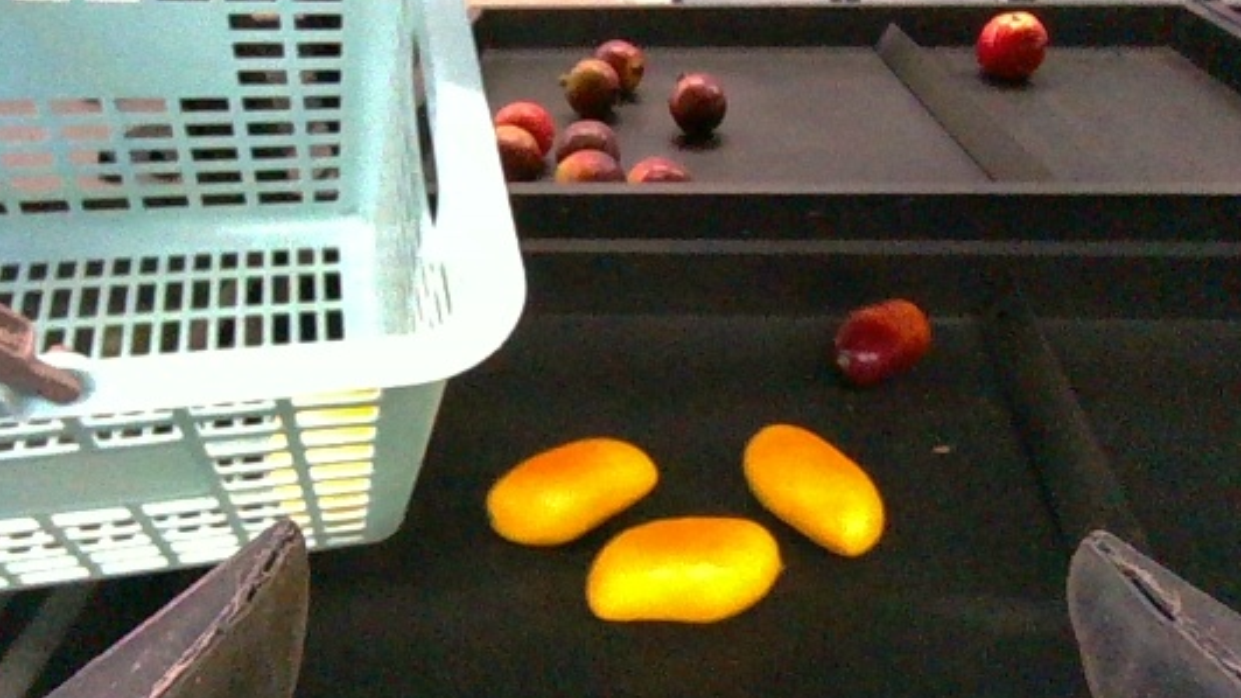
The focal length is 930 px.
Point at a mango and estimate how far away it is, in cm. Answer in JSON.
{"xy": [682, 570], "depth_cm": 53.9}
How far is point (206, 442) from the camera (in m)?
0.282
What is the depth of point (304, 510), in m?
0.357
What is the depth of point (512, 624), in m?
0.531
